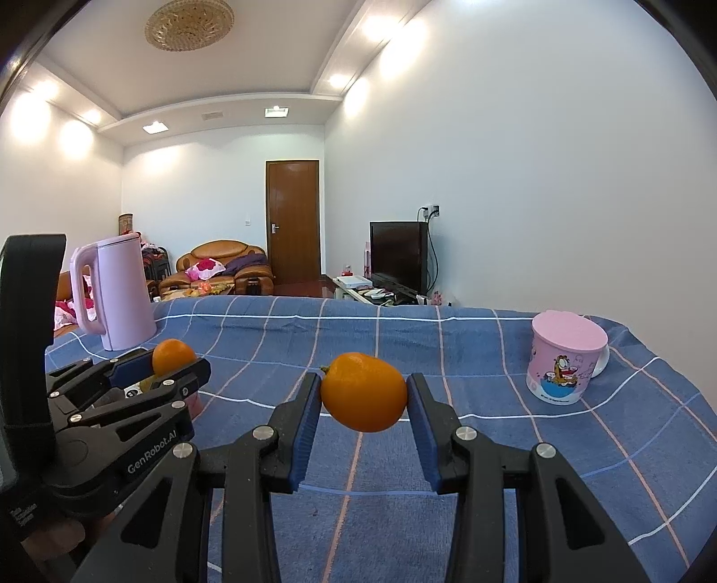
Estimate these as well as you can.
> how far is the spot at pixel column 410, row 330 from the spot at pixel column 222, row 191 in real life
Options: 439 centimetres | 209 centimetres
439 centimetres
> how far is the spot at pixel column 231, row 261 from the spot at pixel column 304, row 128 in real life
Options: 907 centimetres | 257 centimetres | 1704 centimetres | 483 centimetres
257 centimetres
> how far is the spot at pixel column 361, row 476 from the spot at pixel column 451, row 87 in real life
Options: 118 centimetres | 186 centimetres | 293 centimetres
186 centimetres
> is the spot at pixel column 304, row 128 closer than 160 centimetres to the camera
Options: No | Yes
No
